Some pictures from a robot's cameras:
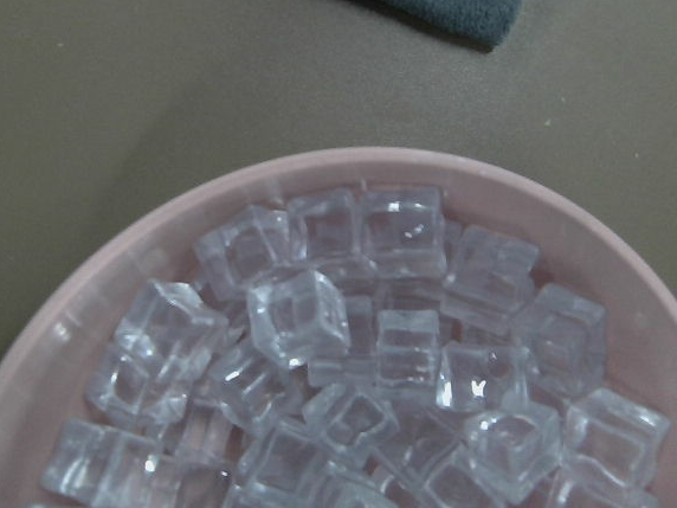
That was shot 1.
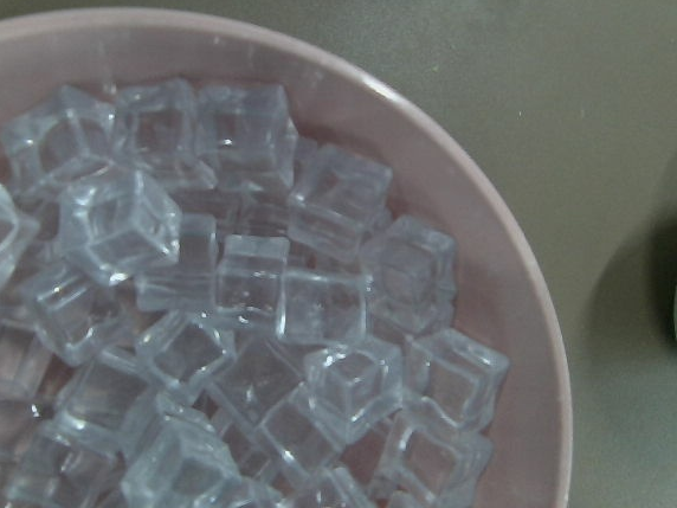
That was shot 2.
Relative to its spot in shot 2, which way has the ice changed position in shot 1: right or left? right
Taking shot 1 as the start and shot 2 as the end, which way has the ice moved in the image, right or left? left
